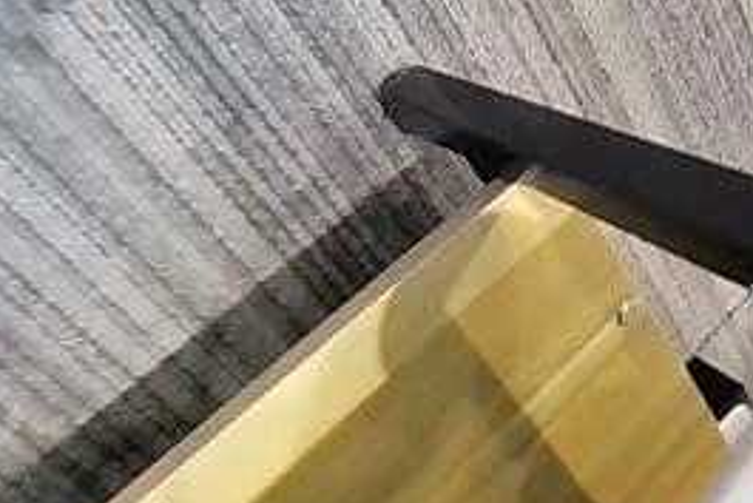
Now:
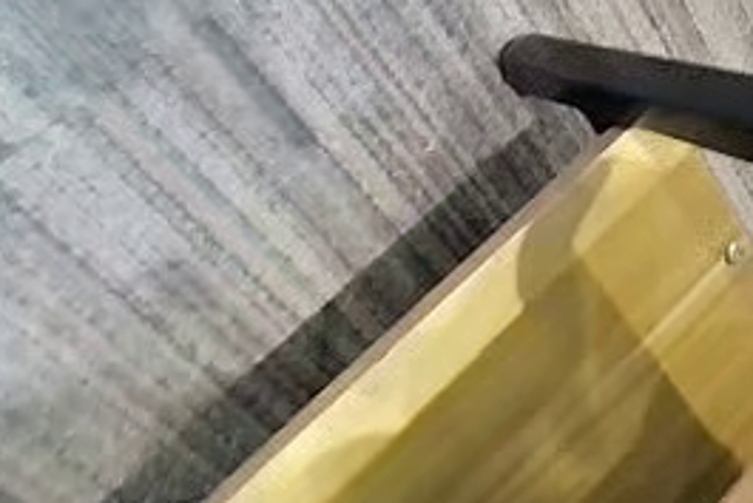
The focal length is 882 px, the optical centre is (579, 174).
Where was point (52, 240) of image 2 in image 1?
out of view
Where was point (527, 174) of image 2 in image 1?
[408, 216]
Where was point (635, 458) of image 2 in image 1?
out of view
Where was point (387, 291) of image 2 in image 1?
[241, 344]
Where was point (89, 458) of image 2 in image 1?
out of view
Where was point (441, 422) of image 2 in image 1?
out of view
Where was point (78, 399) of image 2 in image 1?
out of view
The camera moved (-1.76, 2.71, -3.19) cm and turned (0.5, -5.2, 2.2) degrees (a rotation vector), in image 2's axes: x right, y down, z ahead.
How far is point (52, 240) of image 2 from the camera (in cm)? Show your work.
In image 1: out of view, so can't triangulate
Depth ≈ 38.7 cm
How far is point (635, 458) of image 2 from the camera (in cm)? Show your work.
In image 1: out of view, so can't triangulate
Depth ≈ 43.0 cm
